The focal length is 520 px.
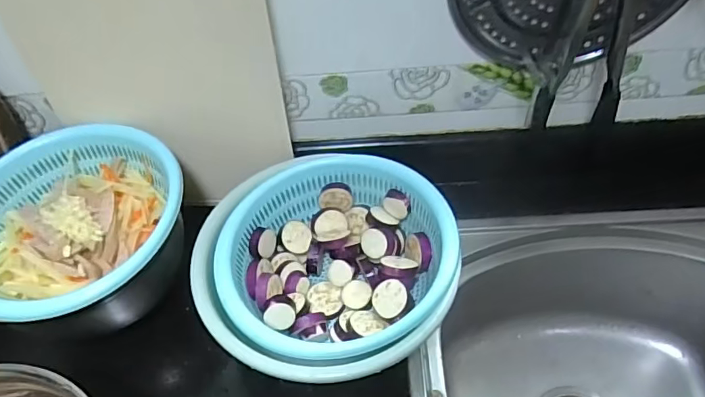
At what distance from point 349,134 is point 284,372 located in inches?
12.09

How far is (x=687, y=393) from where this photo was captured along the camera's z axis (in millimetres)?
663

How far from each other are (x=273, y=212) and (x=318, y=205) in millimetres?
53

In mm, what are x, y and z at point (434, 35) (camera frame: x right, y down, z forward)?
(79, -155, 529)

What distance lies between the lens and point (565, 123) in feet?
2.018

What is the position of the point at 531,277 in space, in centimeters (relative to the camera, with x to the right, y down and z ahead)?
(28.7, 13.0, 84.0)

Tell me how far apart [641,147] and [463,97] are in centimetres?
23.2

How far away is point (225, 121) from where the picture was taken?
0.573 meters

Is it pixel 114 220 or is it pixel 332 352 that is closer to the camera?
pixel 332 352

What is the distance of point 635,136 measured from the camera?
639 mm

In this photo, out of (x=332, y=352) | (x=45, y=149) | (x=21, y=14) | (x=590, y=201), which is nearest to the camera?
(x=332, y=352)

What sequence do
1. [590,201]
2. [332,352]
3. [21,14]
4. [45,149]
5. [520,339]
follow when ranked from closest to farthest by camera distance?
[332,352] → [21,14] → [45,149] → [590,201] → [520,339]

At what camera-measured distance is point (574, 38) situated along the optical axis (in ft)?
1.640

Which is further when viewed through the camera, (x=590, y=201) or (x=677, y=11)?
(x=590, y=201)

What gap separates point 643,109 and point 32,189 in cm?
68.3

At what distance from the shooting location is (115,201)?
1.790 ft

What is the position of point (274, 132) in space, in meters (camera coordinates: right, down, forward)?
(-0.084, -0.068, 0.566)

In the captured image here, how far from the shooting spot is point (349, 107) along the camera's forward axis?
60.1cm

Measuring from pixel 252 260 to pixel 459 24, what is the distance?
0.309 meters

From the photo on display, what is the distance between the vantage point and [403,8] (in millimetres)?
514

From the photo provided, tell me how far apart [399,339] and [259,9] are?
12.33 inches

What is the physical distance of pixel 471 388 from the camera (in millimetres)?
690

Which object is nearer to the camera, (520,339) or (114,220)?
(114,220)
